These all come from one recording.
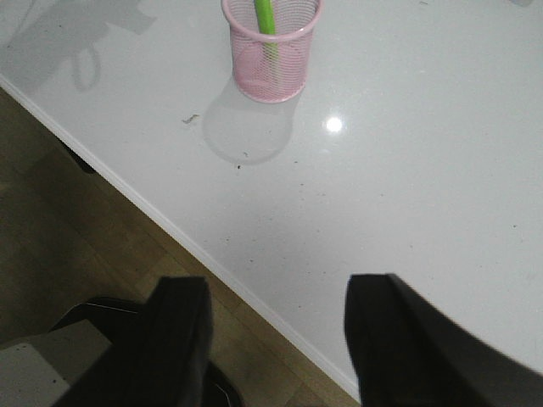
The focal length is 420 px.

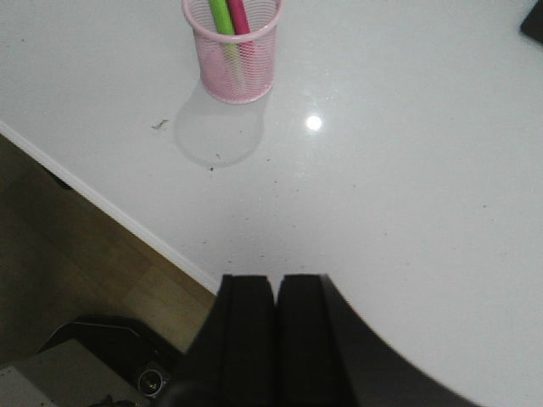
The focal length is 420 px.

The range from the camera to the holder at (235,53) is 37.1 cm.
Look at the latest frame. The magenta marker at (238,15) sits 39.1 cm from the camera.
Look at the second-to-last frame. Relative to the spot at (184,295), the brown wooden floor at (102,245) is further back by 105.6 cm.
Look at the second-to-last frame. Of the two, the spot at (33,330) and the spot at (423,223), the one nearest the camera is the spot at (423,223).
